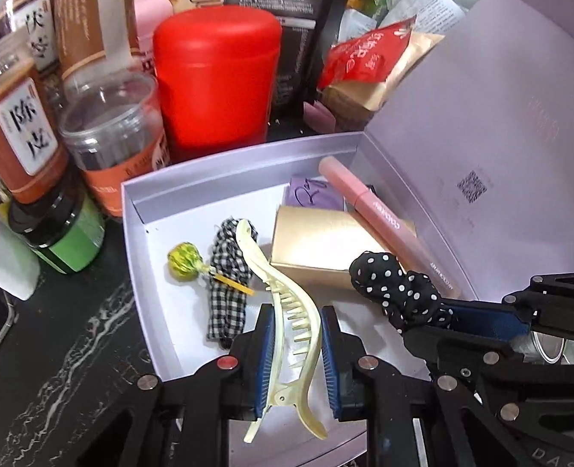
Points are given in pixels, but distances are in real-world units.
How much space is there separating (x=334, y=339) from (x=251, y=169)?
16.7cm

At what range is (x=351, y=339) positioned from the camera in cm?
9.0

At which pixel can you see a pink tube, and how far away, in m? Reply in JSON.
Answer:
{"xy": [377, 216], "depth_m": 0.161}

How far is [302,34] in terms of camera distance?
0.211 metres

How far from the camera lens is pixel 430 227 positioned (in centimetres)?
19.5

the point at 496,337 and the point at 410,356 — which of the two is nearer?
the point at 496,337

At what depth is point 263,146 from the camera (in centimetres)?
20.4

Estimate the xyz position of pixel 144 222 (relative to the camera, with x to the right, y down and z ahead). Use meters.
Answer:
(-0.126, -0.011, 0.207)

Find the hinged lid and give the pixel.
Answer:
(510, 126)

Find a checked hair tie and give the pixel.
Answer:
[227,309]

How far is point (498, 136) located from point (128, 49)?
0.259m

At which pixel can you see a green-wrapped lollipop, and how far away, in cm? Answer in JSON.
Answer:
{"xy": [185, 261], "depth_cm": 17.7}

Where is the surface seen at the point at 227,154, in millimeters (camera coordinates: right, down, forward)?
(-46, -61, 195)

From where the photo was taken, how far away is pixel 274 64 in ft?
0.575

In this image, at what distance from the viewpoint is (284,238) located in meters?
0.165

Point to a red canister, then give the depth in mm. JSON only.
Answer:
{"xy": [215, 79], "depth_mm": 154}

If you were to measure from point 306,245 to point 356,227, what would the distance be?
0.122 ft

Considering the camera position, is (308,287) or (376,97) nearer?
(308,287)

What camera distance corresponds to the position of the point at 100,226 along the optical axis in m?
0.191

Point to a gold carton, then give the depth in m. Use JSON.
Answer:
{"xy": [317, 250], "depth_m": 0.163}

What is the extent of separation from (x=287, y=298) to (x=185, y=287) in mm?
102

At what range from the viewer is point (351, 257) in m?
0.162

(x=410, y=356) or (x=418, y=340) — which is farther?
(x=410, y=356)
